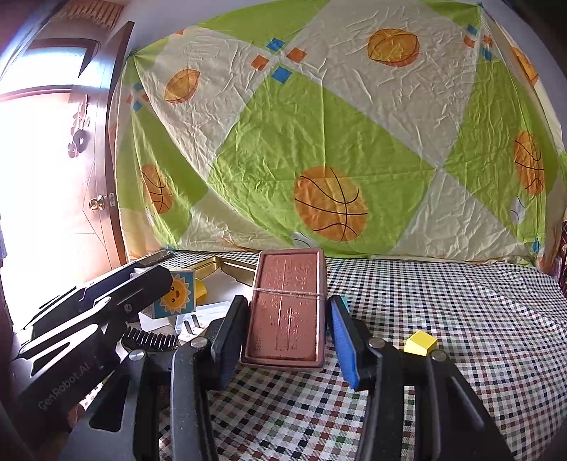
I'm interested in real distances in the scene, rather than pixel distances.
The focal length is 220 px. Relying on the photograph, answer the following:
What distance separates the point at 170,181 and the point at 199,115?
21.2 cm

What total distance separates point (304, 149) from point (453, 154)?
32.7cm

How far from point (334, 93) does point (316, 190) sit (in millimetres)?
220

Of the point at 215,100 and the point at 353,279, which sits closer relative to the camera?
the point at 353,279

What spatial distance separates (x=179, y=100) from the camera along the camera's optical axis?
46.5 cm

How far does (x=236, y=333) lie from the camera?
0.308 feet

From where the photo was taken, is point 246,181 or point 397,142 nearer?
point 397,142

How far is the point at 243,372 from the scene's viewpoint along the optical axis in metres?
0.200

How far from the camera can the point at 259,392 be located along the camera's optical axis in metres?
0.176

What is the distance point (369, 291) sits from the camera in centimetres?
34.9

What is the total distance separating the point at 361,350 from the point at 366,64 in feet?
1.696

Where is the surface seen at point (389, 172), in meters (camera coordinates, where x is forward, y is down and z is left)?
(0.387, -0.144, -0.209)

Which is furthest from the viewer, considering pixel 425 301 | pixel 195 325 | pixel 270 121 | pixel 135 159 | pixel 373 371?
pixel 135 159

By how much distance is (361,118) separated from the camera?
371 millimetres

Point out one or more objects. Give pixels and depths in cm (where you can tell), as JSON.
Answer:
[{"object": "tray", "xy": [216, 264], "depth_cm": 42.1}, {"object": "wooden door", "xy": [89, 198]}, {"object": "little yellow block", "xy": [419, 342], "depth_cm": 18.0}, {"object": "copper-brown flat box", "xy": [287, 312], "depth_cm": 11.1}]

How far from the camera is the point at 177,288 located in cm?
13.0

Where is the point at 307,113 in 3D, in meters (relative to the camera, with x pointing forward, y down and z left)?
(0.399, -0.276, -0.044)

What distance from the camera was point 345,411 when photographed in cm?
14.6
